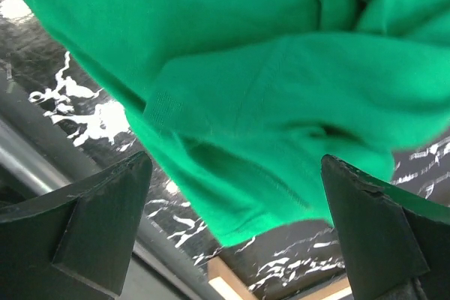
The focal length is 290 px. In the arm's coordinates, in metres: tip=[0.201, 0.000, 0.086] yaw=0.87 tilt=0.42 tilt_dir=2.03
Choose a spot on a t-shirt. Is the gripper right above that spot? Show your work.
T-shirt: pixel (256, 58)
Where the gripper would land: (236, 156)
Offset right in the image ≈ 0.010 m
Offset up in the image ≈ 0.050 m
Image right, in the arm's axes = (cos(yaw), sin(yaw)) = (cos(0.87), sin(0.87)) = (0.645, 0.764)
Image up, in the arm's axes = (-sin(yaw), cos(yaw)) = (-0.764, 0.645)
Move = offset right * image right + offset up * image up = 0.010 * (0.645, 0.764) + 0.050 * (-0.764, 0.645) = (-0.032, 0.040) m
Goal = tip + move = (0.201, 0.000) + (-0.032, 0.040) = (0.169, 0.040) m
Length of the move = sqrt((-0.032)^2 + 0.040^2) = 0.051 m
Lined up (within 0.02 m)? 0.051 >= 0.02, so no
